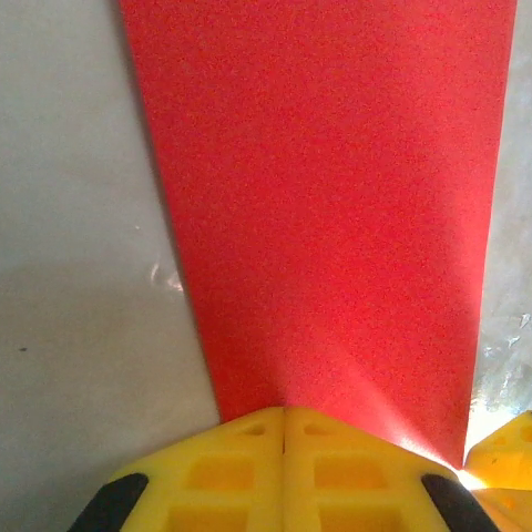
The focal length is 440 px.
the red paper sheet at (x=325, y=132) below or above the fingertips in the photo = above
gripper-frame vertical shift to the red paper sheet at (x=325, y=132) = 2.4 inches up
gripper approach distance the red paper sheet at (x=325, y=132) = 0.4 inches
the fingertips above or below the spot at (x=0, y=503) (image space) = above
